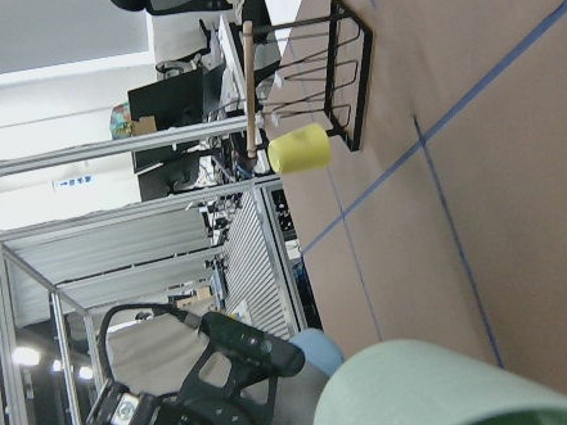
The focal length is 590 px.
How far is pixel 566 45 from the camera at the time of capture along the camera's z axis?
512 mm

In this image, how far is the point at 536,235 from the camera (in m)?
0.616

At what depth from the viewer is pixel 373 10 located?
33.22 inches

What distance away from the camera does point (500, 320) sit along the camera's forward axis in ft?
2.358

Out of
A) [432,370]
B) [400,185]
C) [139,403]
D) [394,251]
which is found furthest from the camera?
[394,251]

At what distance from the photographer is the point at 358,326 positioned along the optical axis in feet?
4.089

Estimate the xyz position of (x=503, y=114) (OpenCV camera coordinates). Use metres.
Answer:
(0.229, -0.102, 0.618)

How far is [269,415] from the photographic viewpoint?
0.454 m

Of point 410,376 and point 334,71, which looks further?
point 334,71

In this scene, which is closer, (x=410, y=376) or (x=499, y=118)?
(x=410, y=376)

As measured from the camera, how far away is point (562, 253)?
1.916 ft

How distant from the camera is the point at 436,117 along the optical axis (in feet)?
2.462

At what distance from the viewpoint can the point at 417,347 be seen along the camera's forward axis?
6.66 inches

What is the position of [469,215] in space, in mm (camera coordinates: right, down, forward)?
(227, 3, 729)

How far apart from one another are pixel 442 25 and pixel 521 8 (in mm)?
139

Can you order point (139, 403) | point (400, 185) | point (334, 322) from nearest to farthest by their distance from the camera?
1. point (139, 403)
2. point (400, 185)
3. point (334, 322)

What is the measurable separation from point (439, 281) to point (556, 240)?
273mm

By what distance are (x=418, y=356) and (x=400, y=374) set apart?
0.010m

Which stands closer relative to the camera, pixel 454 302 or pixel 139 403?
pixel 139 403

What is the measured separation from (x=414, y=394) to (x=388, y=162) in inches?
31.32

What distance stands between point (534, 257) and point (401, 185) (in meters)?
0.289

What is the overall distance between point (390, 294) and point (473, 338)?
256mm

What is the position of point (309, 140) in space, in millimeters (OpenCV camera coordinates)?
(41, -115, 942)
